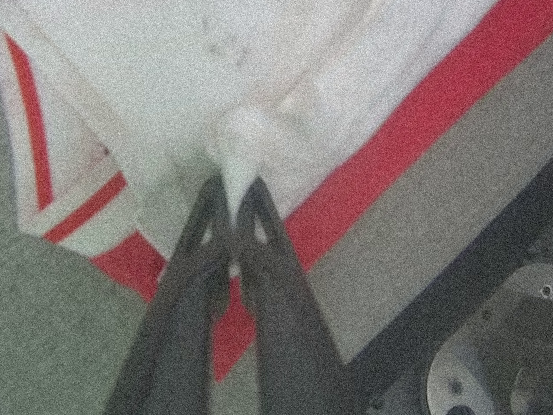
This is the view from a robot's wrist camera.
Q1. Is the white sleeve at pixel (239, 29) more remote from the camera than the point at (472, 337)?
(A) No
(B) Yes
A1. (A) No

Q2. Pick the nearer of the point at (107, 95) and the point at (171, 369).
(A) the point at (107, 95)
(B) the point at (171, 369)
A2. (B) the point at (171, 369)

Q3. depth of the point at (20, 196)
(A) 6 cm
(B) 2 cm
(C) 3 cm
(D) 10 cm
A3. (D) 10 cm

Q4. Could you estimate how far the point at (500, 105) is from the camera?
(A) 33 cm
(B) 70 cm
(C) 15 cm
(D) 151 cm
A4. (C) 15 cm

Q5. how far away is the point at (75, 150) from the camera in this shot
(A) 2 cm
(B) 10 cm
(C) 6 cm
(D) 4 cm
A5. (B) 10 cm

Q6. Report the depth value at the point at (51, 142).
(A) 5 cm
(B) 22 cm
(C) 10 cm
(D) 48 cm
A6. (C) 10 cm

